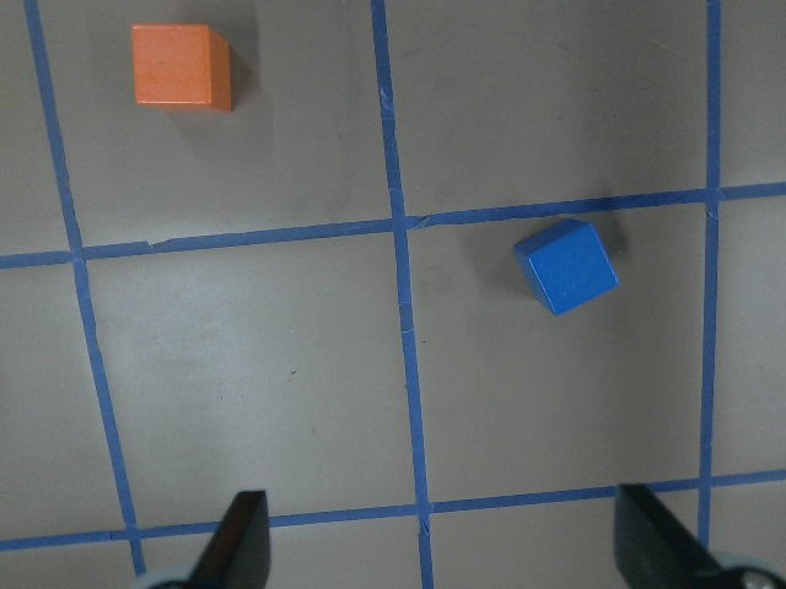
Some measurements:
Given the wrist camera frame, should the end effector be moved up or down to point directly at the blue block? up
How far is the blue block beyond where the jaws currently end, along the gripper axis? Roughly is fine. 233 millimeters
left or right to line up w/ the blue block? right
